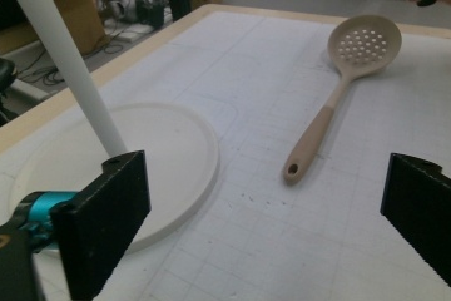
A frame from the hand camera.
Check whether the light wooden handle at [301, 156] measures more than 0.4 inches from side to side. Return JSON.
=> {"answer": true}
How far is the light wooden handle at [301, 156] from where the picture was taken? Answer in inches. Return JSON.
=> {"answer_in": 10.8}
